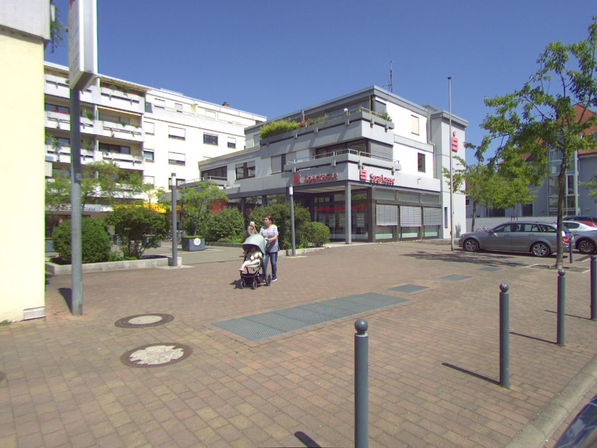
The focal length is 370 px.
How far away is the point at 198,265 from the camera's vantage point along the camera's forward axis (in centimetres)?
1277

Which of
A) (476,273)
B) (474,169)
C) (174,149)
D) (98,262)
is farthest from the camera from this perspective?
(174,149)

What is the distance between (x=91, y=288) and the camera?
7847 millimetres

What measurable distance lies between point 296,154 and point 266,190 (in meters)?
3.36

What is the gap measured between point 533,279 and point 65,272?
1262 centimetres

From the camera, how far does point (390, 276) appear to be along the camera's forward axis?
9568 mm

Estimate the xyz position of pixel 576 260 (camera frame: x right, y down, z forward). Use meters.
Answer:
(10.13, 1.29, 13.41)

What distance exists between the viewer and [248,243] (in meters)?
8.32

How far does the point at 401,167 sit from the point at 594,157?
844 inches

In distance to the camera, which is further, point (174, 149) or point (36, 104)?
point (174, 149)

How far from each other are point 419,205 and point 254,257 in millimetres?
20062

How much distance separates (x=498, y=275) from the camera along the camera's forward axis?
32.9ft

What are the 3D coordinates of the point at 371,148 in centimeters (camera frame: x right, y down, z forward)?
(456, -454, 2289)

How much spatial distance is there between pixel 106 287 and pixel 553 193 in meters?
37.9

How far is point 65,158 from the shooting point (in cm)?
3161

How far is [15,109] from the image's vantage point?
5.17m

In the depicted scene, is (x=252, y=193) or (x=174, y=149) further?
(x=174, y=149)

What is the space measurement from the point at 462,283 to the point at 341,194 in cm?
1608

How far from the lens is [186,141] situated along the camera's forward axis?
134 ft

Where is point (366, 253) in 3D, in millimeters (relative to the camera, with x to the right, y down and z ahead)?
(2950, 1208, 16000)

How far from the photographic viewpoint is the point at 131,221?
40.8ft

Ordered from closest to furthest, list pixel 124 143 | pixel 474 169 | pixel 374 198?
pixel 474 169, pixel 374 198, pixel 124 143

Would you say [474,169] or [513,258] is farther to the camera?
[474,169]
